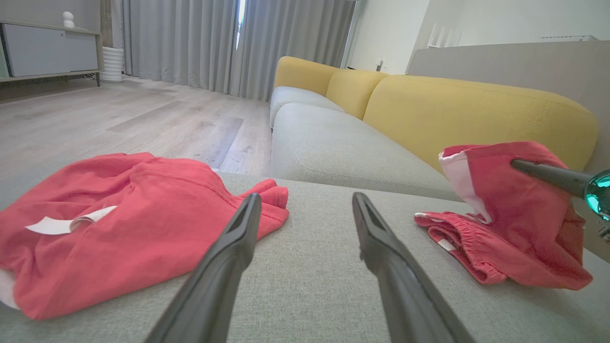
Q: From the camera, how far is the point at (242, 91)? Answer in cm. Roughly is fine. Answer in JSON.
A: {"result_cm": 335}
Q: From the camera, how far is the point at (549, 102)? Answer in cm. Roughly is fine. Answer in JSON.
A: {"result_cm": 61}
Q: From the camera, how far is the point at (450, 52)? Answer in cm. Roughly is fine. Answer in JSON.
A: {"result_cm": 134}
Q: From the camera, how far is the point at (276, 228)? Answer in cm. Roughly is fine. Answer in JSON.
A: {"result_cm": 27}
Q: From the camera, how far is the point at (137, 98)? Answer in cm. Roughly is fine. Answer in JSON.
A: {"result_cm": 210}
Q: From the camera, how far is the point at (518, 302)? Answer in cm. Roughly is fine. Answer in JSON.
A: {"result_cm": 25}
